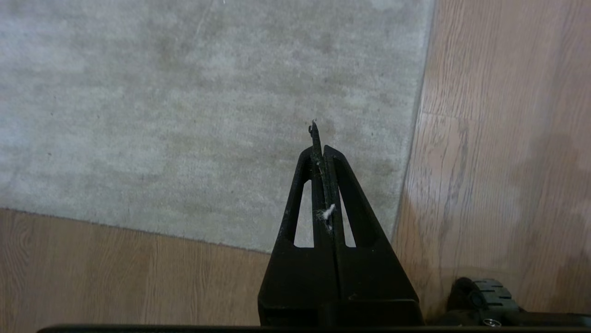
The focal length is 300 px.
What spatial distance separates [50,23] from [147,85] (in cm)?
23.9

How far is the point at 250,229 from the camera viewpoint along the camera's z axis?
0.616 meters

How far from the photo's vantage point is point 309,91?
61.4 cm

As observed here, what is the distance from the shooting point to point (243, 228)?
617 millimetres

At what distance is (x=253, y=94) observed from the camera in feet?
2.020

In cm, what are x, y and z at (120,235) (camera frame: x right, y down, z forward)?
(-37.3, 13.7, 63.9)

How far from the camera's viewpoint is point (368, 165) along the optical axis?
609 mm

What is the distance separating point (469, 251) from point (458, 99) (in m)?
0.316

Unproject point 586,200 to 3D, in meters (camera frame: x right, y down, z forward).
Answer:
(0.600, 0.060, 0.610)

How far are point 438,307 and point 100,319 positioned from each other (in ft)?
2.325

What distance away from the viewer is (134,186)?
62.8 cm

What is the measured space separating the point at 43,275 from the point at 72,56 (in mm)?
483

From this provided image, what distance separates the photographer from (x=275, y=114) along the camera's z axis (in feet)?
2.019

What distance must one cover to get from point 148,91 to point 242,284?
0.447 m

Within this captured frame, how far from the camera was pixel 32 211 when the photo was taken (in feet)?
2.124

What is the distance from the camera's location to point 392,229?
61.0 cm

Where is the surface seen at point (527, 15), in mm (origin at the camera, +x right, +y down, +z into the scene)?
(478, -321, 610)

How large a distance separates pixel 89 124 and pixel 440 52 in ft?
2.449
